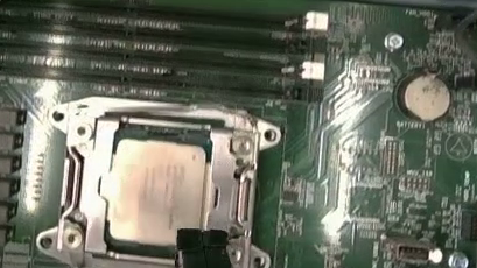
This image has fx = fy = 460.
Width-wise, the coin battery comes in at 2.3 cm.
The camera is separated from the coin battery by 19.9 cm.
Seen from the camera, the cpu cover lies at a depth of 20.0 cm.
